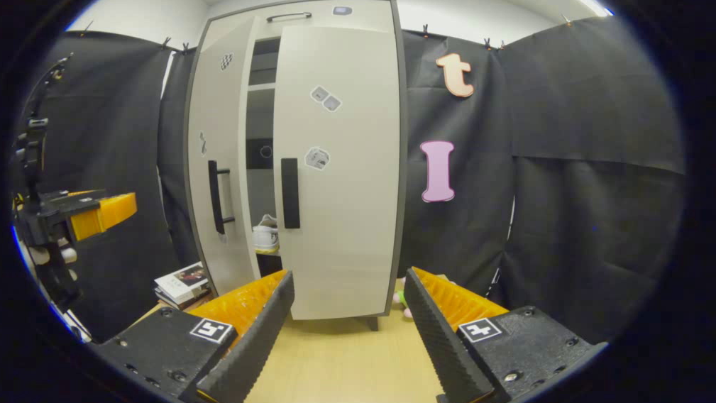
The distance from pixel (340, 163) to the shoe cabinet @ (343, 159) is 1.0 centimeters.
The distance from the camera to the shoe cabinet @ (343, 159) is 41.8 centimeters.
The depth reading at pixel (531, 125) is 79.0 centimeters.
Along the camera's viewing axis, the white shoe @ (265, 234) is 49.7 centimeters out.
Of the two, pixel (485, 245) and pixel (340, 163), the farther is pixel (485, 245).
